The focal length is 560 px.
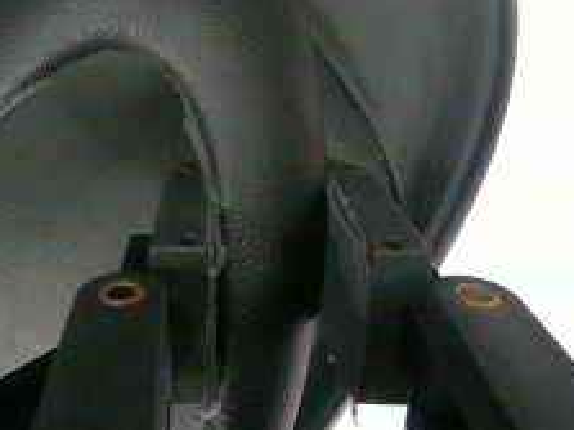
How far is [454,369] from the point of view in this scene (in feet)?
0.224

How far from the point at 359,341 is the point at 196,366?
24mm

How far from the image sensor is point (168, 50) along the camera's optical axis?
0.303 feet

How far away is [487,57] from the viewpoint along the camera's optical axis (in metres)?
0.134

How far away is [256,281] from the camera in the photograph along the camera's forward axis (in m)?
0.095

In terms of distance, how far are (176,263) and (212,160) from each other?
0.022 metres

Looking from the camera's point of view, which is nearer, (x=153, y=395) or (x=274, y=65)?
(x=153, y=395)

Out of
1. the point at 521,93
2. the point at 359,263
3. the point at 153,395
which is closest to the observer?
the point at 153,395

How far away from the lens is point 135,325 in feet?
0.217

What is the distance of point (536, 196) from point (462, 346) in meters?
0.281

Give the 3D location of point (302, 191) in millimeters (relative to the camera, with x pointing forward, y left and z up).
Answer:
(97, -2, 4)

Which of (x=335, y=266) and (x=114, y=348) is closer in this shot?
(x=114, y=348)

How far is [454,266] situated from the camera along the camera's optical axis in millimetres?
323

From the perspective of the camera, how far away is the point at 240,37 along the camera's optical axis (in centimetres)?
9.2

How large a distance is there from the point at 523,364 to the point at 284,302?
41mm

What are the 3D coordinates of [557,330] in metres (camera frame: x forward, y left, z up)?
(0.330, -0.145, -0.062)

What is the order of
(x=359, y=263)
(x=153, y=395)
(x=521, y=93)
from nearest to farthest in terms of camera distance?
(x=153, y=395), (x=359, y=263), (x=521, y=93)

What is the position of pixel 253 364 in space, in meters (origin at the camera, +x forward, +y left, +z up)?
(0.098, 0.006, -0.026)

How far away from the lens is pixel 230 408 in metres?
0.098

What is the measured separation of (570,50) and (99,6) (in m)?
0.295

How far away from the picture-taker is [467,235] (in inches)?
12.72

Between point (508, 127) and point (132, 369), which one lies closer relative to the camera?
point (132, 369)
